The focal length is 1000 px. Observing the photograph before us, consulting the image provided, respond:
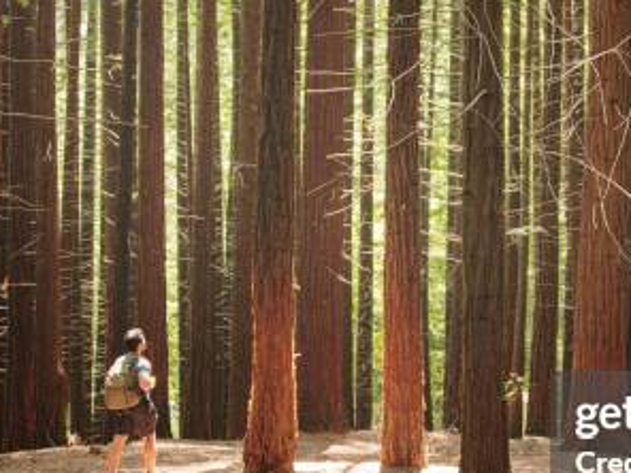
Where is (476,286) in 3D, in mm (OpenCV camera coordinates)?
(1176, 365, 7231)

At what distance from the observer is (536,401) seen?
57.5 ft

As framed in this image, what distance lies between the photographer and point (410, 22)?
11.4m

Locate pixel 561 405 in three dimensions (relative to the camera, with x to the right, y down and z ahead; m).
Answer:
(3.24, 2.23, 12.84)

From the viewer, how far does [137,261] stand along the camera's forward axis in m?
17.9

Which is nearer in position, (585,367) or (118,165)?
(585,367)

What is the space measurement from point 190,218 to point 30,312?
5.55 metres

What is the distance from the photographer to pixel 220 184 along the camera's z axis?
921 inches

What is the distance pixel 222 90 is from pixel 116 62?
8663mm

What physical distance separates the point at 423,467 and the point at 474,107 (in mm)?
5838

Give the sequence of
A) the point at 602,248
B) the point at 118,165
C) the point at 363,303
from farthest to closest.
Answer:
the point at 363,303 > the point at 118,165 > the point at 602,248

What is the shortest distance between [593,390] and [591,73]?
3.57 m

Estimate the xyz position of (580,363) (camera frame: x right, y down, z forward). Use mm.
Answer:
(2928, 1398, 10765)

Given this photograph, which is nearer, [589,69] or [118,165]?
[589,69]

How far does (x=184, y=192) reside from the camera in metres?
26.0

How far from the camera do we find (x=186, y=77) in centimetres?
2190

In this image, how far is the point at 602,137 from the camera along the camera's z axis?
10.4 meters

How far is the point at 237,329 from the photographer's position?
18128mm

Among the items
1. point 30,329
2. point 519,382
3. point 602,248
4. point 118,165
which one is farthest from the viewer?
point 118,165

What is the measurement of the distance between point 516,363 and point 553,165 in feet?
12.7

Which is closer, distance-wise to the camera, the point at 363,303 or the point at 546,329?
the point at 546,329

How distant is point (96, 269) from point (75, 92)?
4.03 m

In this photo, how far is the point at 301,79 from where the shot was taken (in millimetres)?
18491
